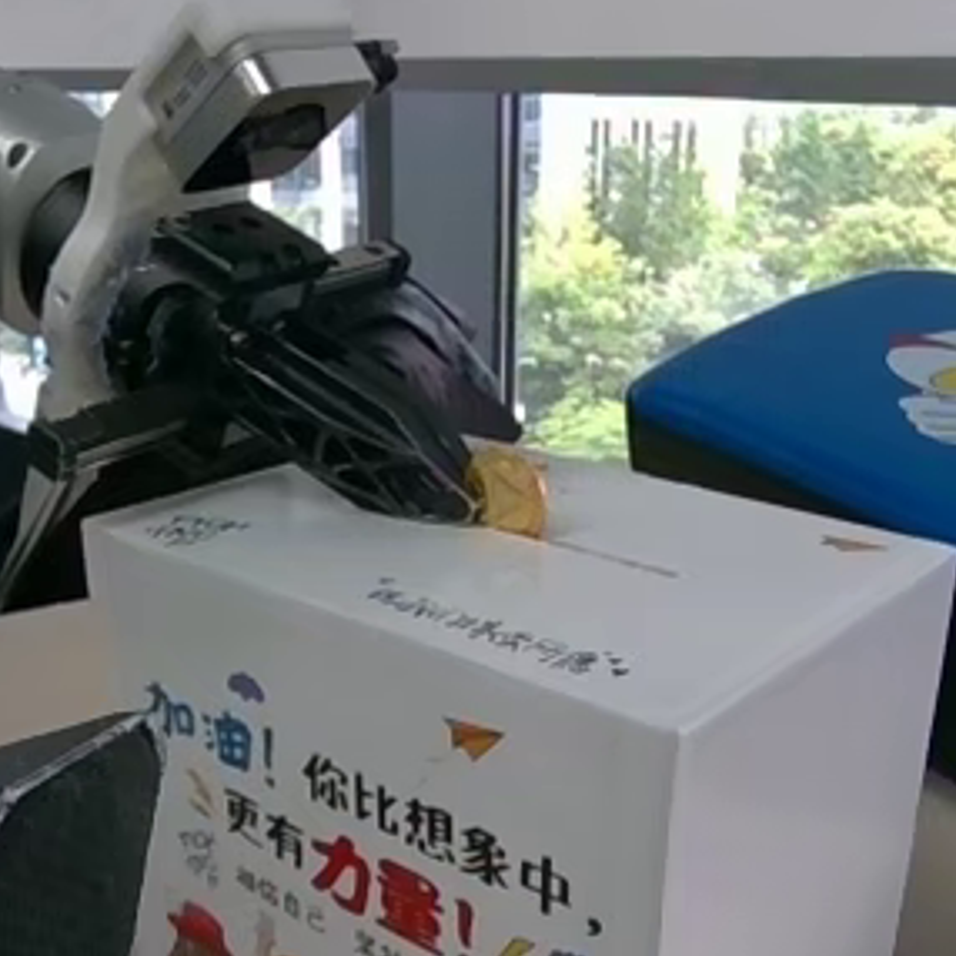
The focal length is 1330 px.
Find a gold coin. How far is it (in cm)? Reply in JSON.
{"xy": [506, 483], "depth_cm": 29.4}
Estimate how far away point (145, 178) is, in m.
0.297
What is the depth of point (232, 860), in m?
0.302
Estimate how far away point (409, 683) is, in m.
0.247
